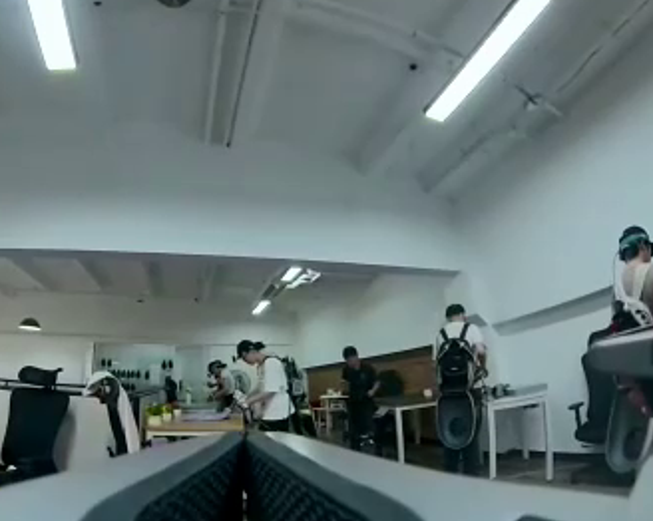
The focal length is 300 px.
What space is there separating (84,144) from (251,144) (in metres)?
1.697

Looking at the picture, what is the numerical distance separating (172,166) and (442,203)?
126.47 inches

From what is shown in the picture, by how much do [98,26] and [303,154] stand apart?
227.6 centimetres

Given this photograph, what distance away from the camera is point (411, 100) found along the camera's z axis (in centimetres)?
278.7

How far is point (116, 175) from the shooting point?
224.5cm

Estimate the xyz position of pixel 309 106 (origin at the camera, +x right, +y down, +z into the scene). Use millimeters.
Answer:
(-109, -1487, 2789)

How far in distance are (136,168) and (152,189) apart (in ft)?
0.979

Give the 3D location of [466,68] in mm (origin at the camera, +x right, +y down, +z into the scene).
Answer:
(997, -1278, 1886)

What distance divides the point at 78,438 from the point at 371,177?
3.729m

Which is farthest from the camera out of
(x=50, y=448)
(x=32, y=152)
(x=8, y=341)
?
(x=8, y=341)

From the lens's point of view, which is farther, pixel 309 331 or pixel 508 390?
pixel 309 331

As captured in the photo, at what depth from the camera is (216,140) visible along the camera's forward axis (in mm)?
2803

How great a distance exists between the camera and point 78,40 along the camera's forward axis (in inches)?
62.42

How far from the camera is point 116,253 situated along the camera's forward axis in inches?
80.76

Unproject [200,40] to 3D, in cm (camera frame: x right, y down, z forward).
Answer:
(-88.4, -178.3, 197.2)

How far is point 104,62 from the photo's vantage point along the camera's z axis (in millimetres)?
1843

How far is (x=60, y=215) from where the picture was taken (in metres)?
1.896

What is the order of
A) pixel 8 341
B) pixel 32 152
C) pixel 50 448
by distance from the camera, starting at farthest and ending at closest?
1. pixel 8 341
2. pixel 32 152
3. pixel 50 448

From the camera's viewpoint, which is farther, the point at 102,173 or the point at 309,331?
the point at 309,331

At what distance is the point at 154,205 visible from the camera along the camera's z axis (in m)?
2.314

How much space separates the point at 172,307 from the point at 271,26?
435.7 centimetres

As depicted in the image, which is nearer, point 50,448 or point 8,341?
point 50,448

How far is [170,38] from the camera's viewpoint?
73.84 inches
